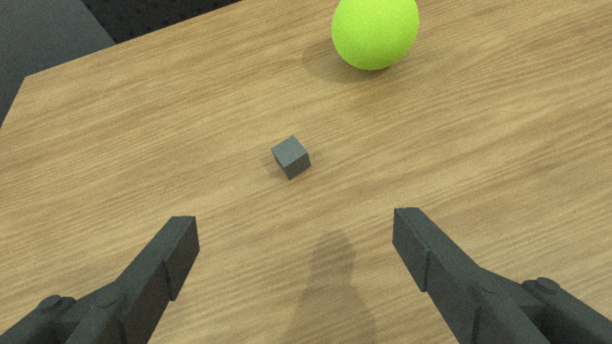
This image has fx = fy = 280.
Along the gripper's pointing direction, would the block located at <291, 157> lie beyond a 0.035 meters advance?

Yes

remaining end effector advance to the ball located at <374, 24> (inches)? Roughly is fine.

4 inches

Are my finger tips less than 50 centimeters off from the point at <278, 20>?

Yes

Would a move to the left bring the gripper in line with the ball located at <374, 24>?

No

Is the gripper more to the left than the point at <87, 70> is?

No

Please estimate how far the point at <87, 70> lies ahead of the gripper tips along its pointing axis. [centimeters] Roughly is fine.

24 centimeters

